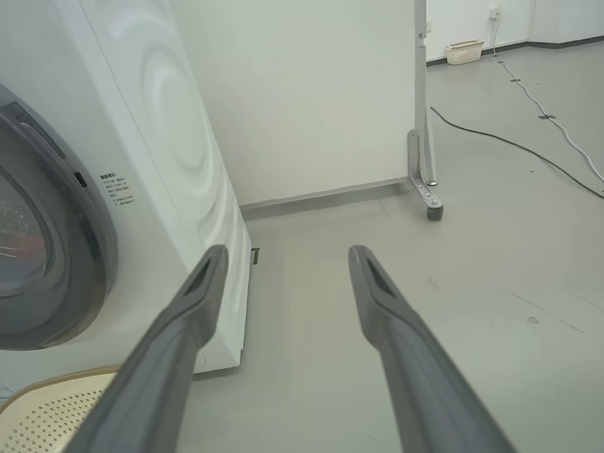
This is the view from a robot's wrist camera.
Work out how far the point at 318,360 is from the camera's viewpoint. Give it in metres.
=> I'd say 0.611 metres.
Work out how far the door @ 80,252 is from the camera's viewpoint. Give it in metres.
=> I'd say 0.370 metres.
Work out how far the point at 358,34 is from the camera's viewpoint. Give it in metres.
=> I'd say 0.791 metres.
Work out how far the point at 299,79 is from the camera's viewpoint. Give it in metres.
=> I'd say 0.840 metres.
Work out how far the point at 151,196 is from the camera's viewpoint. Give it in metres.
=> I'd say 0.383 metres.
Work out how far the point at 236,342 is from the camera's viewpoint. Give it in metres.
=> I'd say 0.605 metres.
